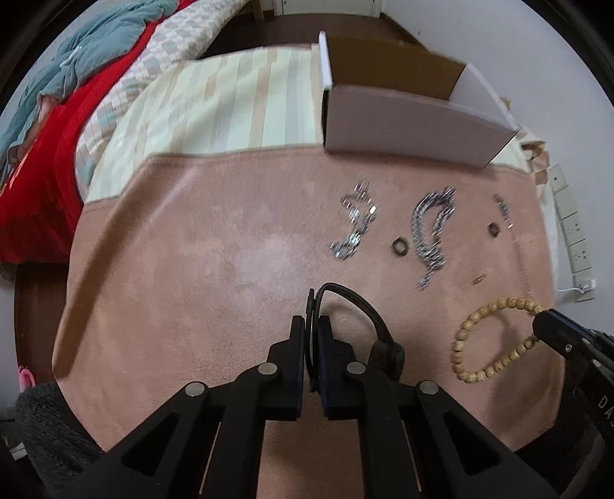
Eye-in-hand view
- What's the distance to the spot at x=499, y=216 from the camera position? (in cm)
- About 19.2 centimetres
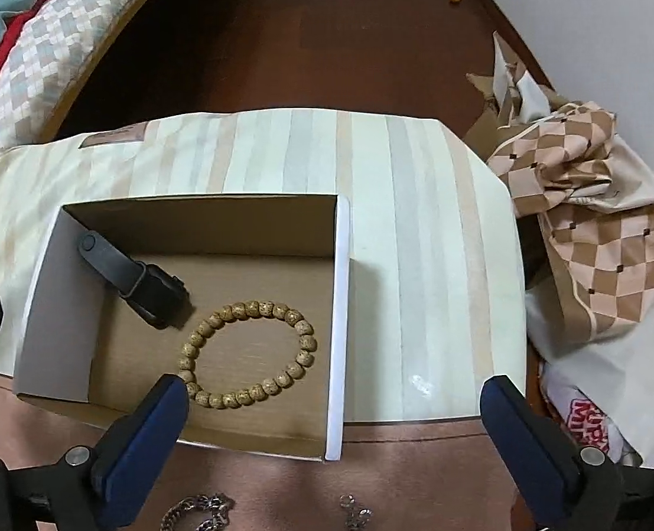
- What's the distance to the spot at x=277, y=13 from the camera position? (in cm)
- About 110.5 centimetres
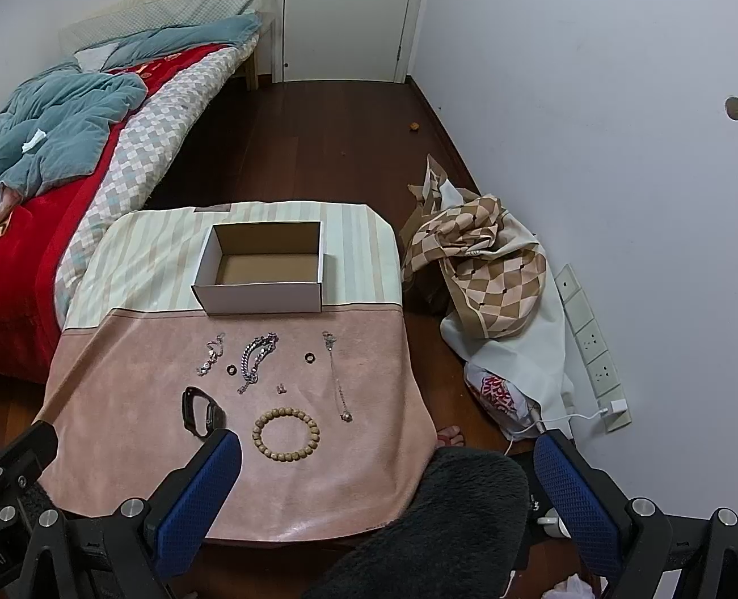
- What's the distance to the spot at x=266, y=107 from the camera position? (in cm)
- About 180.4 centimetres
